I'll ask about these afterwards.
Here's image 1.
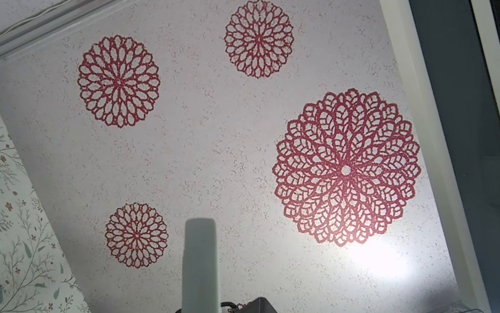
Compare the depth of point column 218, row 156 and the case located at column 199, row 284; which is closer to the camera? case located at column 199, row 284
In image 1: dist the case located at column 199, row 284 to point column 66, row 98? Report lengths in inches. 29.2
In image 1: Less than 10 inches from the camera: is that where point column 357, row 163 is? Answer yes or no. No.
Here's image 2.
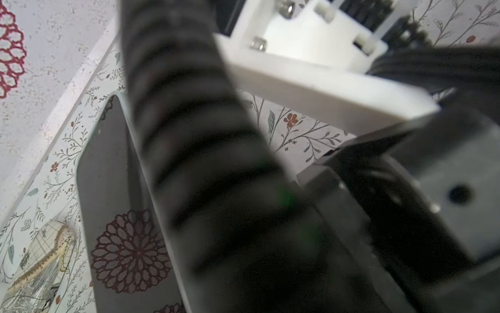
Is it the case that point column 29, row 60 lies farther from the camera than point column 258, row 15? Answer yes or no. Yes.
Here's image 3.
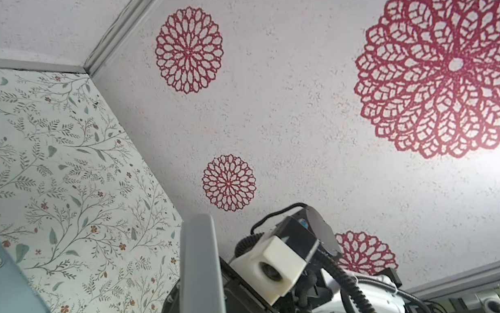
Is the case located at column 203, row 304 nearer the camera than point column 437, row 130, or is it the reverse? case located at column 203, row 304
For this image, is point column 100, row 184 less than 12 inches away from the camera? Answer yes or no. No.
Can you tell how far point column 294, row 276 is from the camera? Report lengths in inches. 8.1
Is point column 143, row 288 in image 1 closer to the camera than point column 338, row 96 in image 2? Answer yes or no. No.
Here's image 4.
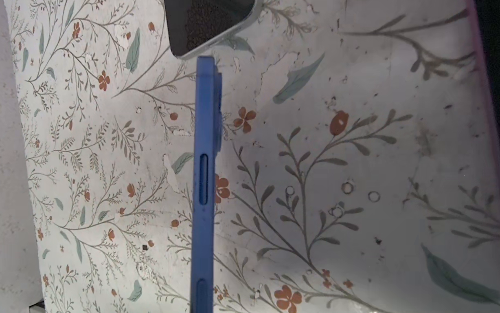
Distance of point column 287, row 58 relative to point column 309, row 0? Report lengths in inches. 1.1
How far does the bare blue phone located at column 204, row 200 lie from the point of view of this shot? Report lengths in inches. 3.5
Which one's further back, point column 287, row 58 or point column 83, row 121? point column 83, row 121
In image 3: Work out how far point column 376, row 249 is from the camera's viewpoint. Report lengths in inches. 31.9
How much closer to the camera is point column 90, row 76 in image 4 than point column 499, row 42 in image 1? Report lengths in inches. 59.4
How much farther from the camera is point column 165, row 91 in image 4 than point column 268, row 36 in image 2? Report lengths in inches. 5.0
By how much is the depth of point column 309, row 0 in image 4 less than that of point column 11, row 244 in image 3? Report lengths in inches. 8.2
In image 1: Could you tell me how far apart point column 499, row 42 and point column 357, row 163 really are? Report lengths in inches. 60.6
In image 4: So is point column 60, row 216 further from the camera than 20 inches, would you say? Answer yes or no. No.
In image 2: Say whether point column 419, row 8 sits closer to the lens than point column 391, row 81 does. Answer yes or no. No.
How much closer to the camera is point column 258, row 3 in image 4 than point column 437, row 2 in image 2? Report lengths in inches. 6.5
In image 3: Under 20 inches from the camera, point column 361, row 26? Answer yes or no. No.
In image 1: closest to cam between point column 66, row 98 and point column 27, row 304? point column 27, row 304
